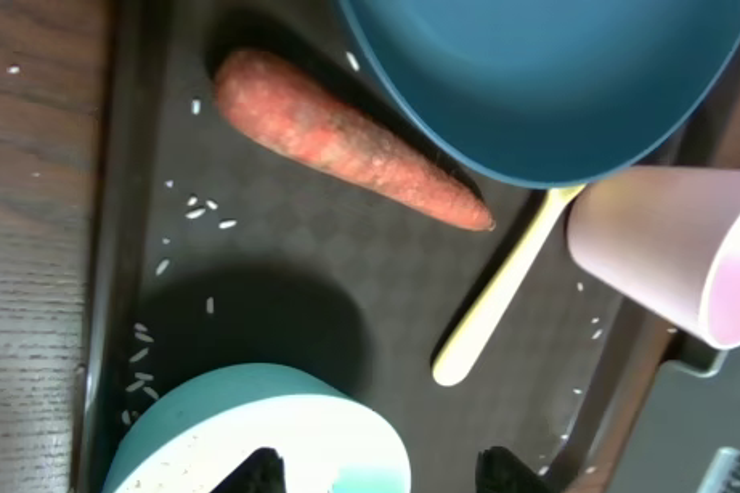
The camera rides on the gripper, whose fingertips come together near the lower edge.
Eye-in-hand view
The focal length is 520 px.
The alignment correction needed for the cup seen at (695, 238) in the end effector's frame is 127 millimetres to the right and 0 millimetres up.
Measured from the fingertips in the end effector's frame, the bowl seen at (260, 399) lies 36 millimetres to the left, 34 millimetres down and 65 millimetres forward.
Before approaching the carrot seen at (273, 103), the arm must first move 30 millimetres to the left and 54 millimetres up.
